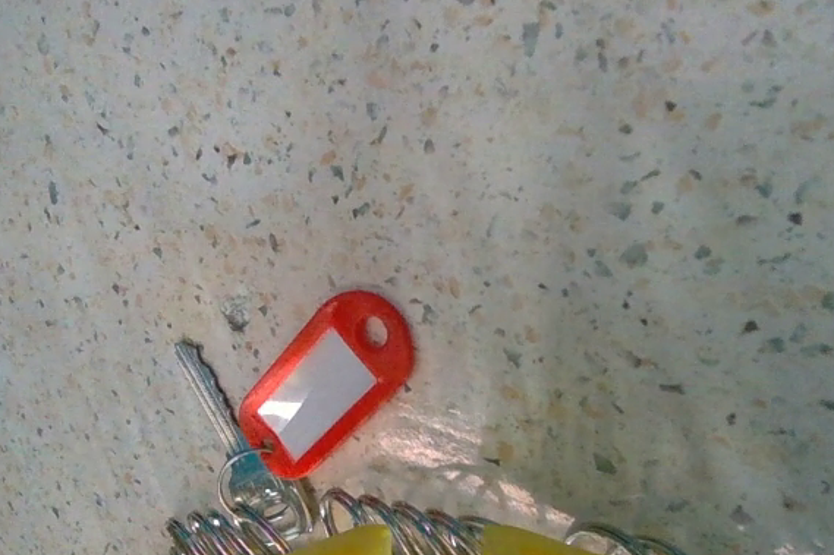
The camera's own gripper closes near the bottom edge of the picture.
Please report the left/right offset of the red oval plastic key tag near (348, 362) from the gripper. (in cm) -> Looks like 1.7 cm left.
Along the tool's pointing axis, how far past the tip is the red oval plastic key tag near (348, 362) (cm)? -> Approximately 2.9 cm.
